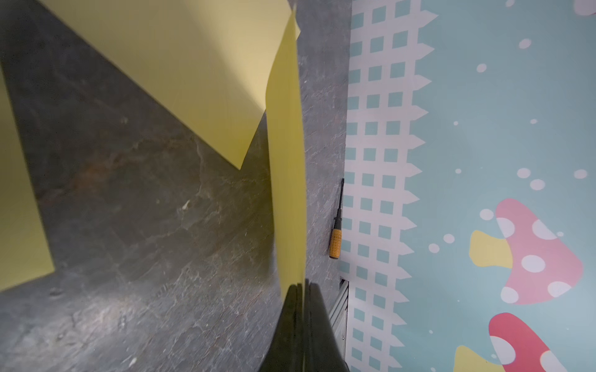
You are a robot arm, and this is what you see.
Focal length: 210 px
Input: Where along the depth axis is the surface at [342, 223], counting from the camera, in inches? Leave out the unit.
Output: 22.7
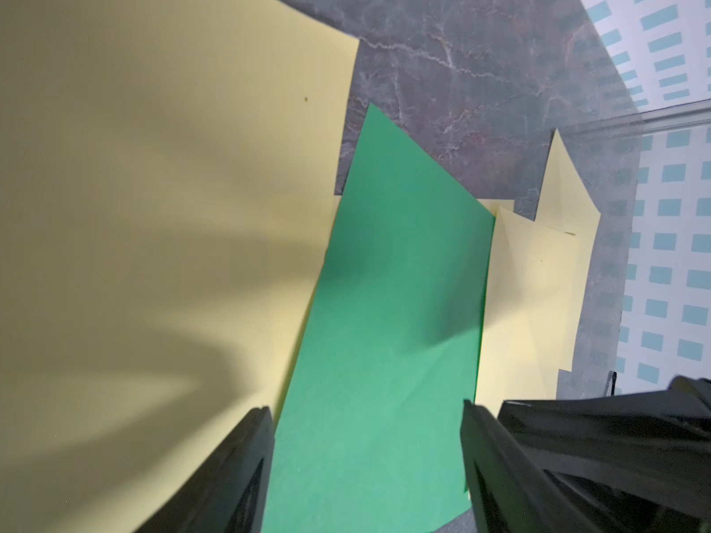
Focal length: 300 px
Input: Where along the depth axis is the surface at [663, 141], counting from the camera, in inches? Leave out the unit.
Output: 21.5
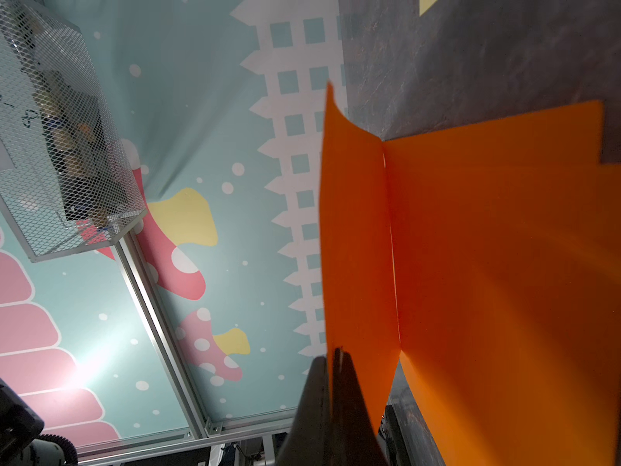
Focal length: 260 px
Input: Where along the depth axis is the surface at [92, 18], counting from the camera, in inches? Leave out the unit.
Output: 14.9
